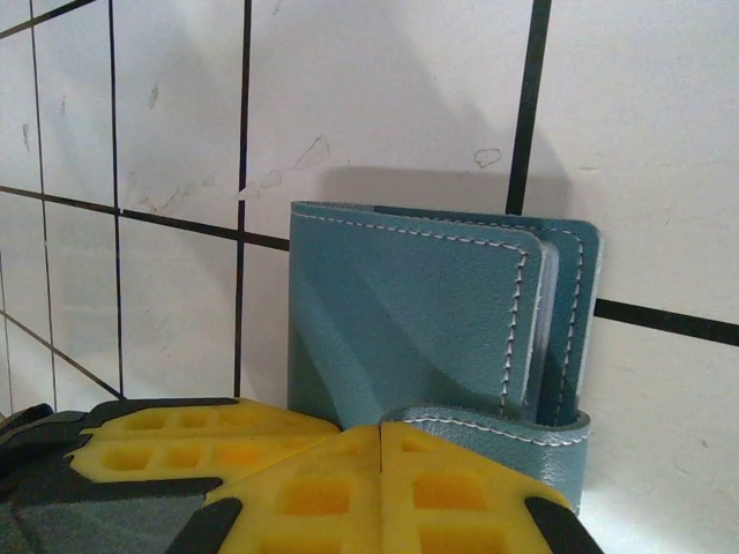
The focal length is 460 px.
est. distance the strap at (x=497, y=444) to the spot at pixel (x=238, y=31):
15.2cm
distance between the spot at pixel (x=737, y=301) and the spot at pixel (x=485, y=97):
6.6cm
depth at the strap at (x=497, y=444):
9.0cm
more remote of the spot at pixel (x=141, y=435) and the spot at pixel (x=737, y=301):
The spot at pixel (x=141, y=435)
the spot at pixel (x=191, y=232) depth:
18.6cm
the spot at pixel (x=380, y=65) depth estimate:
12.2cm
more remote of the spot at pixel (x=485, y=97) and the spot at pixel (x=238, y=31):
The spot at pixel (x=238, y=31)
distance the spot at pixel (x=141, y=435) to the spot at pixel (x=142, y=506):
2.9cm
